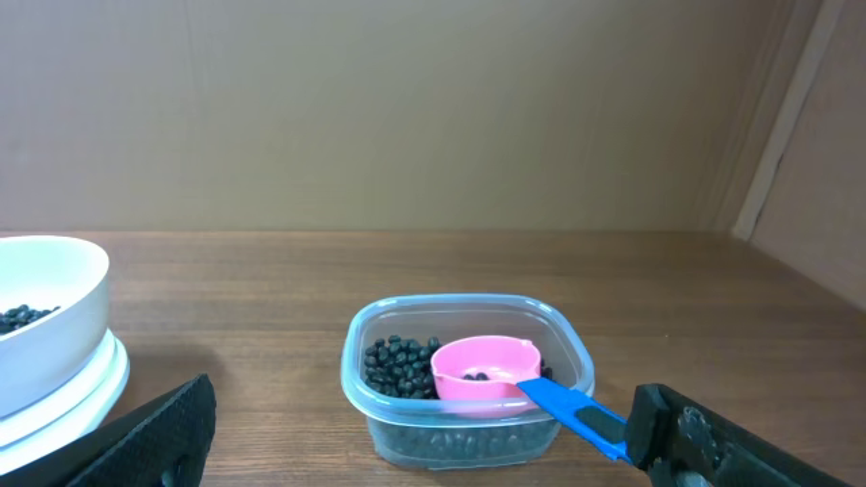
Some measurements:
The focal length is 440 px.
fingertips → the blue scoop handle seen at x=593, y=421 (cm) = 15.3
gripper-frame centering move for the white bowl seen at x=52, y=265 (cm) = left: 30.3, down: 9.0
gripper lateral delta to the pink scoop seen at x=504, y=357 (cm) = right: 5.5
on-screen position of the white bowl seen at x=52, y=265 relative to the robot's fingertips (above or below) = above
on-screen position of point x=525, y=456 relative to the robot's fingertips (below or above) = below
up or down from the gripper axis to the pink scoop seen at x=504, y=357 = down
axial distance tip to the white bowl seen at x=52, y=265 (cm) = 23.5
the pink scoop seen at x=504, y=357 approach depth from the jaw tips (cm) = 19.0
